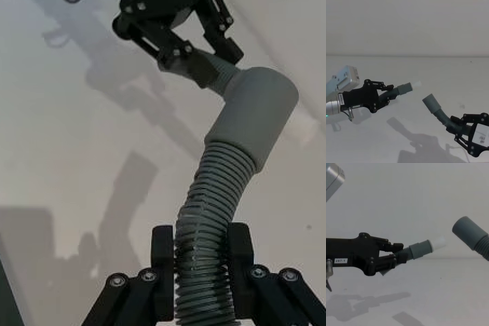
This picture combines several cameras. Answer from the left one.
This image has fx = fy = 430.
Of pixel (284, 252) and pixel (50, 325), the camera is farther from pixel (284, 252).
In terms of distance to the camera, between pixel (305, 104) and pixel (6, 52) the larger belongs to pixel (305, 104).
Of pixel (283, 23) and pixel (73, 160), the more remote from the camera is pixel (283, 23).
The actual distance between pixel (6, 52) and pixel (284, 252) is close to 13.7 inches.
